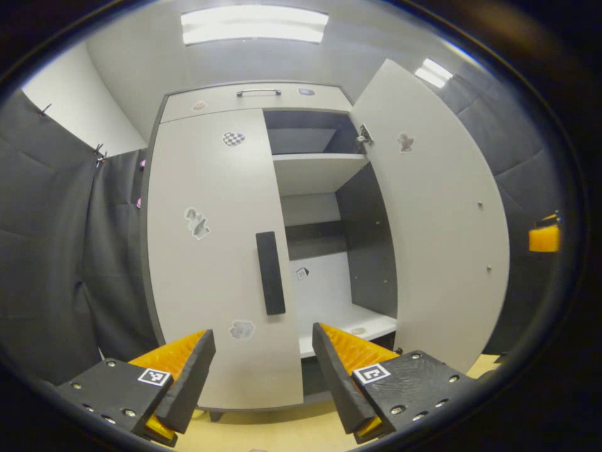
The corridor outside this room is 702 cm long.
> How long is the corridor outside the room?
702 cm
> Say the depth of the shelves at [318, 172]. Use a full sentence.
The image puts the shelves at [318, 172] at a depth of 50 cm.
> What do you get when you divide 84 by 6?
14
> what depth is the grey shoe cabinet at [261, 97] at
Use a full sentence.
The distance from the camera to the grey shoe cabinet at [261, 97] is 41 cm.
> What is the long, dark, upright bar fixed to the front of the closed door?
It is a door handle.
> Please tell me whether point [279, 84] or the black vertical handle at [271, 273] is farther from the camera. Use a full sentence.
Comparing how far point [279, 84] and the black vertical handle at [271, 273] are from the camera, the farther is point [279, 84].
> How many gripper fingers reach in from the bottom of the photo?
There are two gripper fingers.
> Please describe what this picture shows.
A fisheye view shows a pale cabinet with one door standing open and shelves inside, with two dark and orange gripper fingers in front of it.
